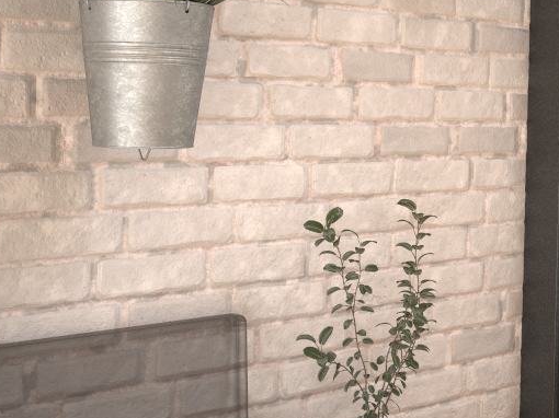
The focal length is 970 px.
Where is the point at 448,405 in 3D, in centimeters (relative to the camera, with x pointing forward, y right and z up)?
(202, 35, -40)

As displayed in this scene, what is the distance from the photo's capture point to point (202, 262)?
1.68 m

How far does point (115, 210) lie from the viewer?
5.21 feet

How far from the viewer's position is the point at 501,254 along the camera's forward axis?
6.77 feet

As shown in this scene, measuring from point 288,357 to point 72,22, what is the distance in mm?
705

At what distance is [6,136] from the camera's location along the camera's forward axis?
1.48 meters

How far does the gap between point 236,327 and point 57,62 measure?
54 centimetres

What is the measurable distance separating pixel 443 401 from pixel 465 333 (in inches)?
5.6

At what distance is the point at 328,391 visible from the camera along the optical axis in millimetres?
1854

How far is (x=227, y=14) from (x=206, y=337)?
21.4 inches

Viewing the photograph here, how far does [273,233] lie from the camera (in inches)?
68.8

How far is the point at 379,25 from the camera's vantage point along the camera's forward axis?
1.82 m

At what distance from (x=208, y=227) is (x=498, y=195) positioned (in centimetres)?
68

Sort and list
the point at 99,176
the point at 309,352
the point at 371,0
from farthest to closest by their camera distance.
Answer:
the point at 371,0 > the point at 309,352 > the point at 99,176

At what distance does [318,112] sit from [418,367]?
0.49m

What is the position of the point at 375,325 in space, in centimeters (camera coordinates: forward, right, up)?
(190, 19, -22)

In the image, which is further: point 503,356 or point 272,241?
point 503,356

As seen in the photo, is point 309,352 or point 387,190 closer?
point 309,352

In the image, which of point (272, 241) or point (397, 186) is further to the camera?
point (397, 186)

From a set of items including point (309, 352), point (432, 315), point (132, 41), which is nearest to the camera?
point (132, 41)

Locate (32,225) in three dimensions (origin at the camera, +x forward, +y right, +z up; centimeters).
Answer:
(152, -37, -2)

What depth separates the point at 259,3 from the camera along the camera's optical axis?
1678mm

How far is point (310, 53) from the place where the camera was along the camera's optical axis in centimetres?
175
